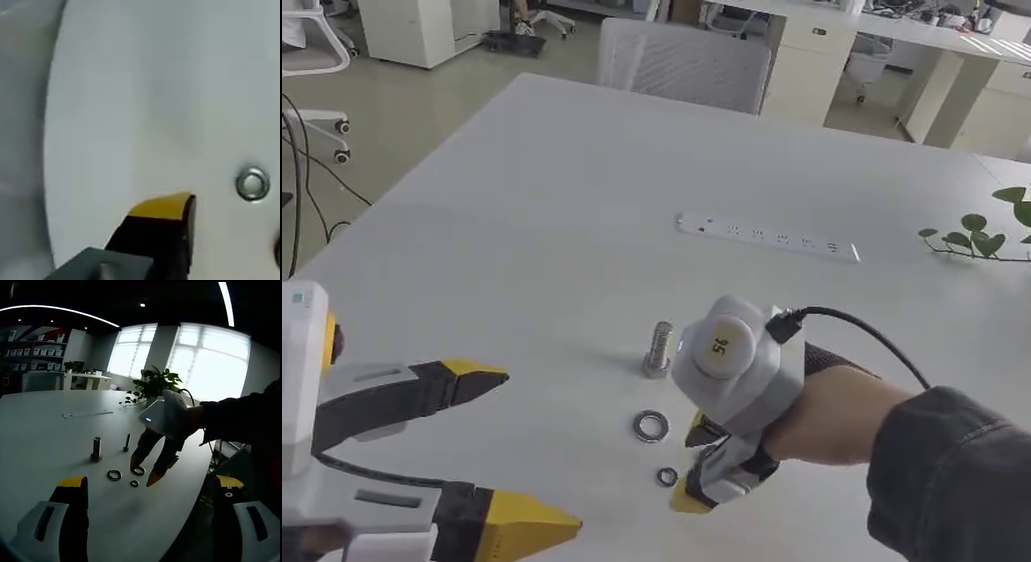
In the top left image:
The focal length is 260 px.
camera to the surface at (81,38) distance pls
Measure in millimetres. 204 millimetres
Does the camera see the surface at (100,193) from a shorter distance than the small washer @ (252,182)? No
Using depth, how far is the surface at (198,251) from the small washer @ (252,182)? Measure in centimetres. 5.3 centimetres
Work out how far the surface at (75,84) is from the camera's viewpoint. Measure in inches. 7.7 inches
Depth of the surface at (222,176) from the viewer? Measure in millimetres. 141 millimetres
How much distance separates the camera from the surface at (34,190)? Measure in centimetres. 19.9 centimetres
